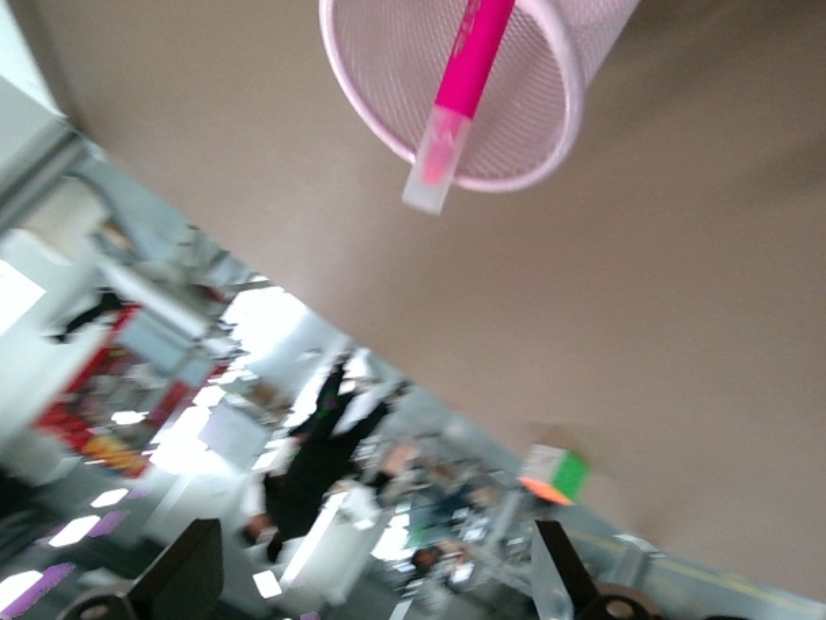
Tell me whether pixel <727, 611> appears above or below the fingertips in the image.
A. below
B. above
A

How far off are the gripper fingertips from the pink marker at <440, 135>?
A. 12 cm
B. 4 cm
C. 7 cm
A

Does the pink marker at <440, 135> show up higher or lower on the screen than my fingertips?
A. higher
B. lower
A

